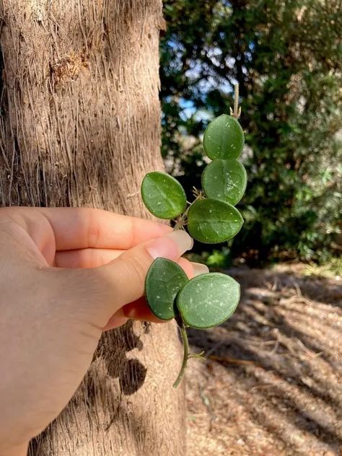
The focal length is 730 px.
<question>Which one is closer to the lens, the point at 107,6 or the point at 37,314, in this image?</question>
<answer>point at 37,314</answer>
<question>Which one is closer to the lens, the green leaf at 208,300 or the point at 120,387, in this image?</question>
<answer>green leaf at 208,300</answer>
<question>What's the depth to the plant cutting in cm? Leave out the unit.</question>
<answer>37.3</answer>
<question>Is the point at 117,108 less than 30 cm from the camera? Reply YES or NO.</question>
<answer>NO</answer>
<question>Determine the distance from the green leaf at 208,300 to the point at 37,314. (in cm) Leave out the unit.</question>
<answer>8.6</answer>
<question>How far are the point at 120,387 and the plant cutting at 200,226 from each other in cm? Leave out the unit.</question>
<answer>12.5</answer>
